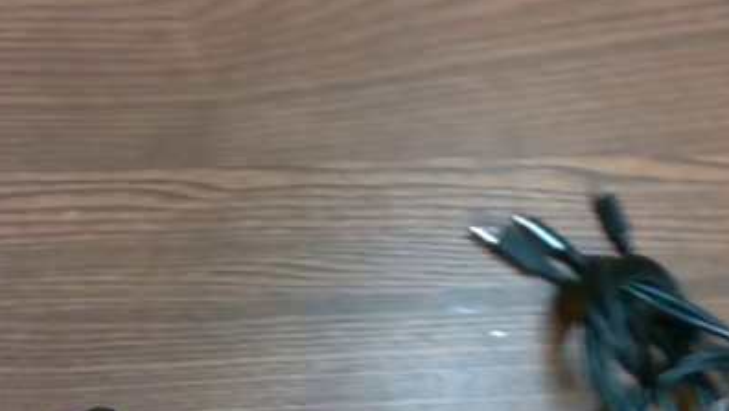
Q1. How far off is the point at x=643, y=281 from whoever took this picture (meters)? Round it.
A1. Around 0.26 m

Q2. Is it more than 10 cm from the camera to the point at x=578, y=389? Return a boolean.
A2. True

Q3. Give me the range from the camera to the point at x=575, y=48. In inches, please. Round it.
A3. Around 14 in

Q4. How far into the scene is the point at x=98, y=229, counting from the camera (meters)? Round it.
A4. Around 0.30 m

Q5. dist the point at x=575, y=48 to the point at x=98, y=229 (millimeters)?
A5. Around 281 mm

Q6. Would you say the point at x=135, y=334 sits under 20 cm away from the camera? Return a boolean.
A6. False

